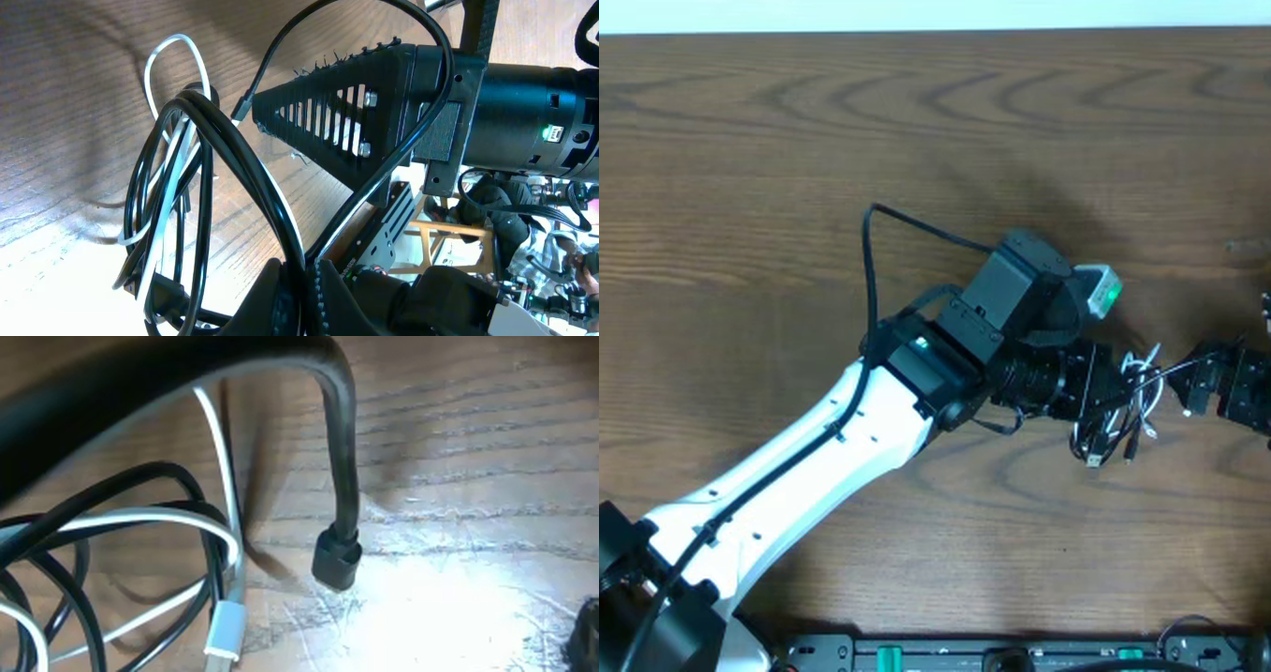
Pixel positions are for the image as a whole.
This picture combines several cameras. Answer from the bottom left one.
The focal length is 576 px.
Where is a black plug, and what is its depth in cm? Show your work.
Position in the image: (336, 559)
Edges: (316, 552), (358, 564)
Size in the image = sqrt((358 - 316)^2 + (564 - 552)^2) = 44 px
Physical size: about 1.3 cm
Depth = focal length * physical size / size in the image = 576 * 1.3 / 44 = 17.0 cm
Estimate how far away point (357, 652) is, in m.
0.182
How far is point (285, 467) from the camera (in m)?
0.180
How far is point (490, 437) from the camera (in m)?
0.152
